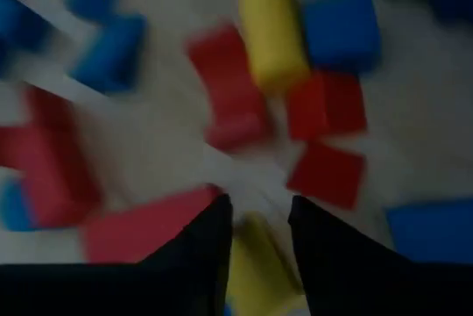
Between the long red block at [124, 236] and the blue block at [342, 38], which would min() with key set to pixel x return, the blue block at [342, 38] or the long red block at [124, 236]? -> The long red block.
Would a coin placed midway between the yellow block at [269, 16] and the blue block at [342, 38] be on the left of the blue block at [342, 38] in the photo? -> Yes.
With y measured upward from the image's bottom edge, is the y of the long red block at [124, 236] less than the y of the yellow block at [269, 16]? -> Yes.
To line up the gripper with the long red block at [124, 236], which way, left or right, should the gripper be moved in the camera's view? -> Left.
